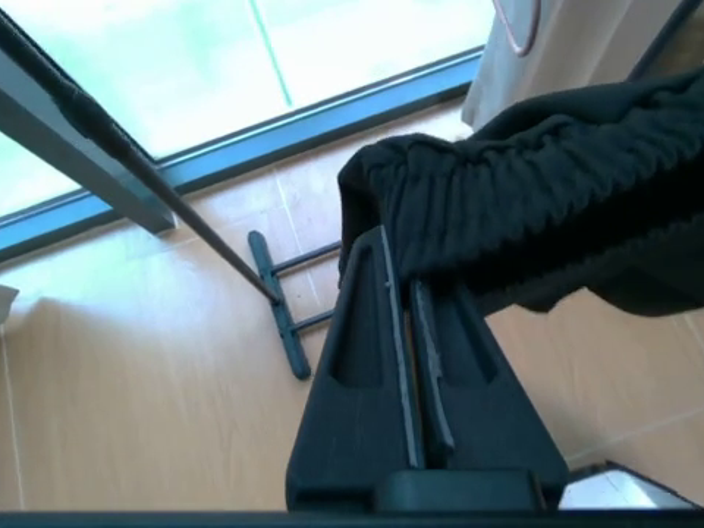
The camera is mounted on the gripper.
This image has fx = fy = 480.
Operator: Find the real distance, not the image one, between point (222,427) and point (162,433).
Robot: Estimated: 14.7 centimeters.
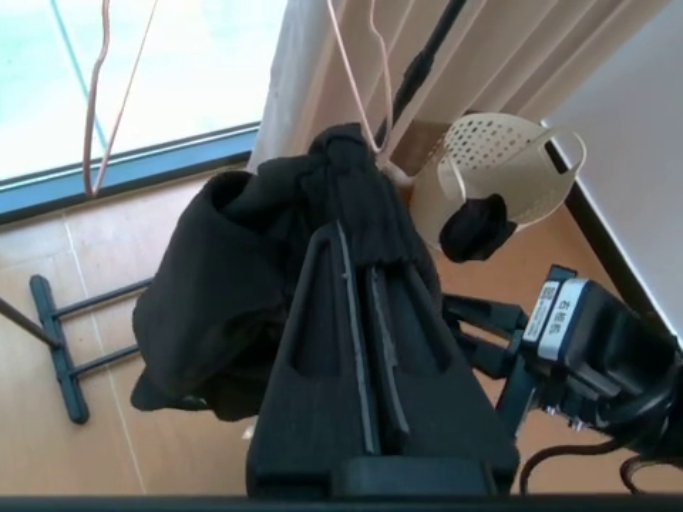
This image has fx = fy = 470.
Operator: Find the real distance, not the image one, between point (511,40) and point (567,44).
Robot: Estimated: 30.0 centimeters.
